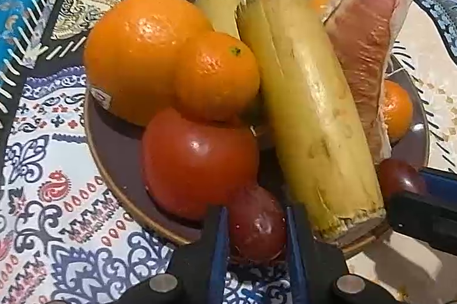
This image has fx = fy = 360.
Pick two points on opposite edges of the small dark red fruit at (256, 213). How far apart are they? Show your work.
Actual size ≈ 3.0 cm
Endpoints: (255, 185), (259, 264)
Size in pixels = √((259 − 255)² + (264 − 185)²) = 79 px
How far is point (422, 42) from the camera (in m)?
0.279
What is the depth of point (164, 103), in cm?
15.1
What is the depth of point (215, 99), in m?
0.125
